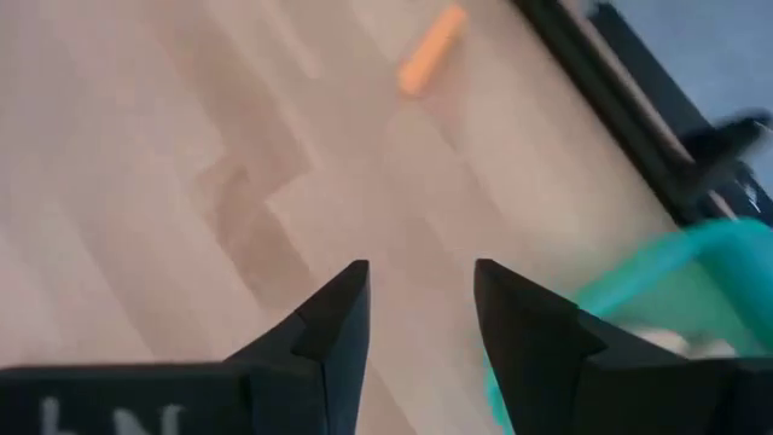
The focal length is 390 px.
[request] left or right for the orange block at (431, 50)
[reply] right
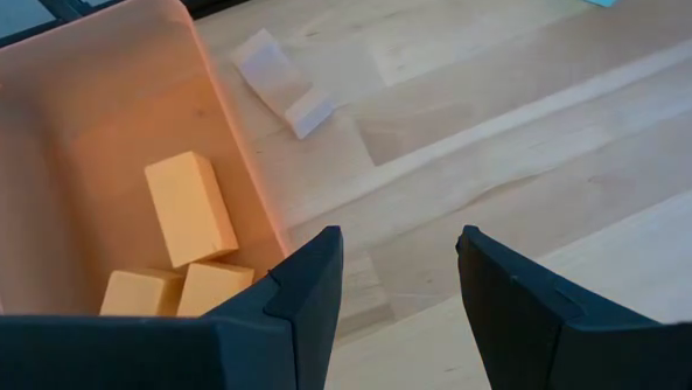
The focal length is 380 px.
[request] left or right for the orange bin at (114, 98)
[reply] left
